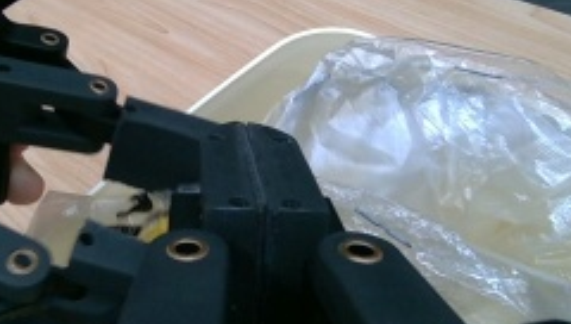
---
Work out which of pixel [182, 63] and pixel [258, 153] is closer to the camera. pixel [258, 153]
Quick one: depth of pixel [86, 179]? about 13.5 inches
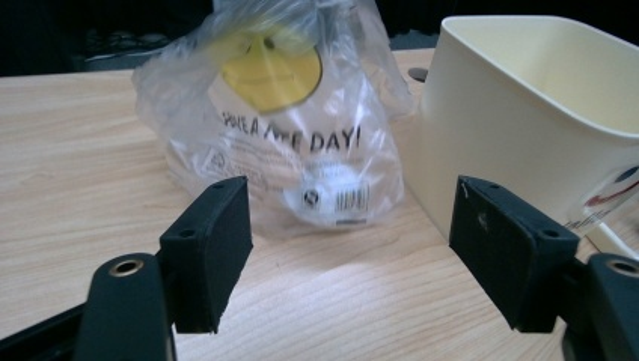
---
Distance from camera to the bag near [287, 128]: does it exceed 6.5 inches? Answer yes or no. yes
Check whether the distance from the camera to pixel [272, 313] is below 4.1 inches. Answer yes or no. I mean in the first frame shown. yes
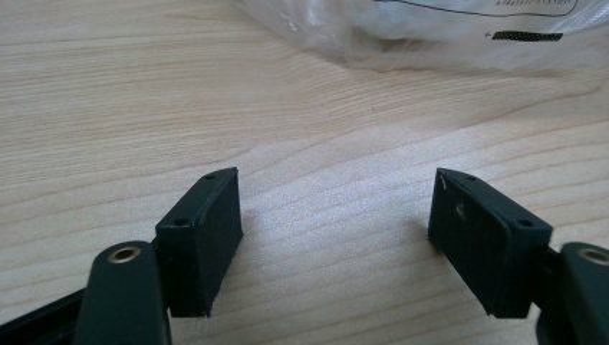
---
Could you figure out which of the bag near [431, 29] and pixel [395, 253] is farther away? the bag near [431, 29]
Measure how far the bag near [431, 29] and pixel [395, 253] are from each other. about 3.6 inches
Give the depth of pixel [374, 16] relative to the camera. about 5.3 inches
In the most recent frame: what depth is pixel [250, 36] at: about 6.2 inches
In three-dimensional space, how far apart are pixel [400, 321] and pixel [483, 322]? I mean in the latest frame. about 1.0 inches
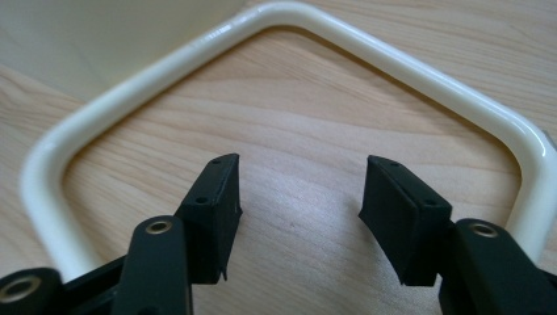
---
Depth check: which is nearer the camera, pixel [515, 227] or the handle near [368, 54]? pixel [515, 227]
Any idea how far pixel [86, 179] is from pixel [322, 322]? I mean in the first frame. about 11.9 inches
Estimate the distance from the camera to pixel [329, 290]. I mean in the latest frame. about 3.9 inches
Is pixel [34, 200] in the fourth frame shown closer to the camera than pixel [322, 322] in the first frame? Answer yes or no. no
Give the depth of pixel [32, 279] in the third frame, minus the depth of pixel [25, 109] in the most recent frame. -1.6 inches
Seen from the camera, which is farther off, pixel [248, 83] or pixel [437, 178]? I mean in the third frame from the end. pixel [437, 178]
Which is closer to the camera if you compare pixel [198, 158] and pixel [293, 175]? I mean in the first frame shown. pixel [293, 175]
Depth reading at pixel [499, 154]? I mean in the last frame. about 4.9 inches
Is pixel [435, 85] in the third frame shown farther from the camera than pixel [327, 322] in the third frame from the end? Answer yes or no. no
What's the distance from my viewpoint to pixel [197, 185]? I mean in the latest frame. about 3.0 inches
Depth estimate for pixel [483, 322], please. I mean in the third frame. about 3.7 inches
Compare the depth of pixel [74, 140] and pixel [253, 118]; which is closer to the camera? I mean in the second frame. pixel [253, 118]
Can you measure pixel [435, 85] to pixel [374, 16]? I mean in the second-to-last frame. about 1.6 inches
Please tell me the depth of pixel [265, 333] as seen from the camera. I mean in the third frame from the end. about 8.3 inches
